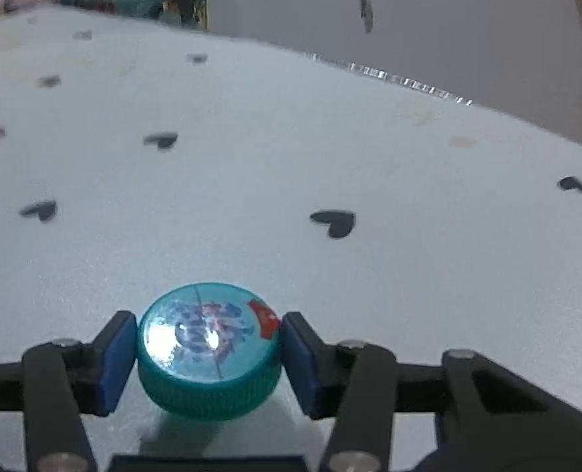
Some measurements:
1. Estimate how far the teal bottle cap at (209, 358) lies from pixel (79, 217) in the physical scene. Roughly is fine.
That's roughly 0.19 metres.
2. Compare the depth of pixel (391, 47) and pixel (137, 150). Which is farther?
Pixel (391, 47) lies farther out.
